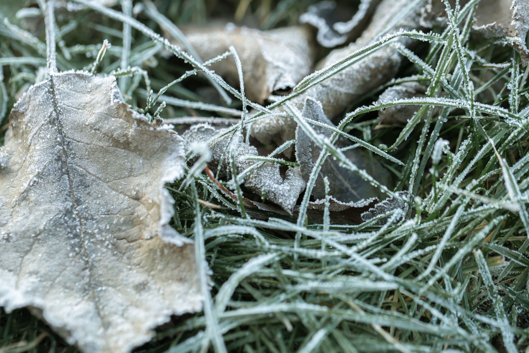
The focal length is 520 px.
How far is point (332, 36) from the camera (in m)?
0.195
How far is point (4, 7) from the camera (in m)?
0.198
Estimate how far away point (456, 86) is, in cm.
14.5
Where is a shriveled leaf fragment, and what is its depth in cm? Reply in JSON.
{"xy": [257, 56], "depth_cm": 18.0}
